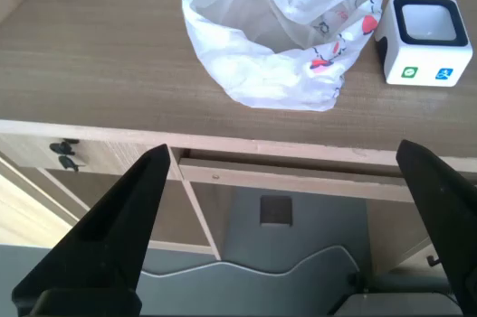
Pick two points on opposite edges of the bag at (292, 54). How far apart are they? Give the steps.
Real size ≈ 21.3 cm
Endpoints: (196, 54), (358, 54)
Size in the image = 358 - 196 = 162 px
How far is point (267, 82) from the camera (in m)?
0.35
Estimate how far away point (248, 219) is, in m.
1.06
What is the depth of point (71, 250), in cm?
7.6
